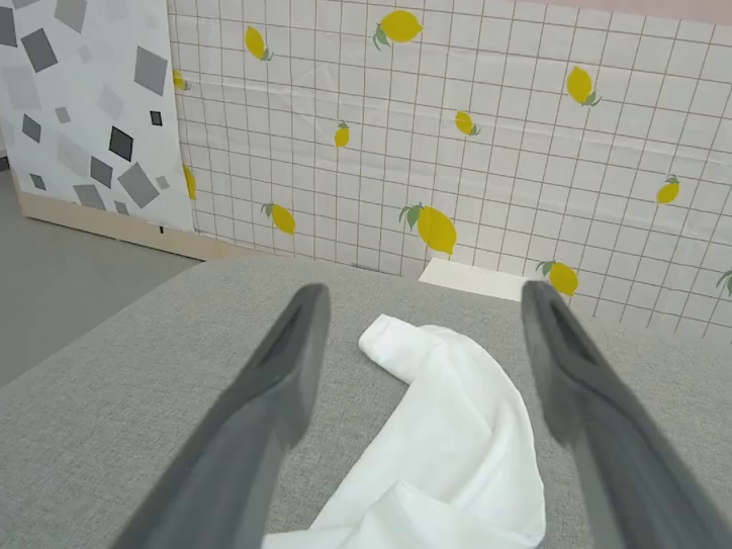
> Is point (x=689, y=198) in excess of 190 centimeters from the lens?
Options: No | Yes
No
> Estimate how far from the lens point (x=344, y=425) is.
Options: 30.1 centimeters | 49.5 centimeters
30.1 centimeters
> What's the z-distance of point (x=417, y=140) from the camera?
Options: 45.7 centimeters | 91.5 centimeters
91.5 centimeters
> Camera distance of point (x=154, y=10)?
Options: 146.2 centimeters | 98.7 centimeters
98.7 centimeters
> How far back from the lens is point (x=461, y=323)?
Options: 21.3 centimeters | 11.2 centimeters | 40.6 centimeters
40.6 centimeters
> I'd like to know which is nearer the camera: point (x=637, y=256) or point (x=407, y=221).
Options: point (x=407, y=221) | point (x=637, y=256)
point (x=637, y=256)
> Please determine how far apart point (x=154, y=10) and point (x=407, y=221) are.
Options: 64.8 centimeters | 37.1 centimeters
64.8 centimeters
